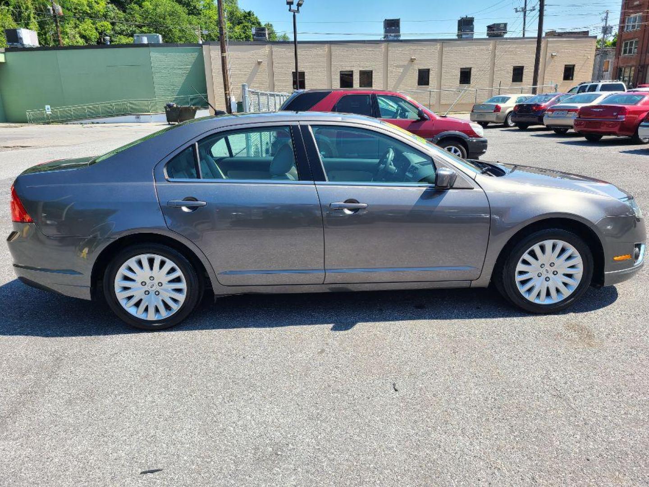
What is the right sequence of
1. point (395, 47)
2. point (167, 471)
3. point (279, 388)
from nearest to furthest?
point (167, 471) → point (279, 388) → point (395, 47)

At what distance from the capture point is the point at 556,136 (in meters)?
18.9

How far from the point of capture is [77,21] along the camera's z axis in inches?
2608

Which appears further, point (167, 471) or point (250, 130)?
point (250, 130)

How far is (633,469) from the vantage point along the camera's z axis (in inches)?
92.5

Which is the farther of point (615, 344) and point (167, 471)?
point (615, 344)

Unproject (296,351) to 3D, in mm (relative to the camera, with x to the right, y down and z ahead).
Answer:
(-193, 749, 3518)

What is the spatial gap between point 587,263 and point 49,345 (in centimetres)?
409

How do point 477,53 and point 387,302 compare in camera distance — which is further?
point 477,53

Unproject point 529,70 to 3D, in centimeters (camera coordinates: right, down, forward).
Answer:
(1771, -1495, 4353)

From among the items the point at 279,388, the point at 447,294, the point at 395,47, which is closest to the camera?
the point at 279,388

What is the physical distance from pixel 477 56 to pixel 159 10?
55107 mm

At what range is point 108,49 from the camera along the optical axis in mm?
40375

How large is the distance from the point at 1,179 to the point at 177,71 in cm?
3374

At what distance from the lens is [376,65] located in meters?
42.8

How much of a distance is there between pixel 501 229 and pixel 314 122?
64.9 inches

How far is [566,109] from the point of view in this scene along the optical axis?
1844 centimetres

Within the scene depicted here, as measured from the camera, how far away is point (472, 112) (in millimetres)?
24812

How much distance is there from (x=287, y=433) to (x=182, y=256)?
165 cm

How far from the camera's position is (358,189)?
12.4 ft

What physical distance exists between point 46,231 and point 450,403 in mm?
3039

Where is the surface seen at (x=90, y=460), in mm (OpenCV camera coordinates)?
(-1151, 1067, 2480)

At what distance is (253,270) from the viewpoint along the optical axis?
3.81 meters
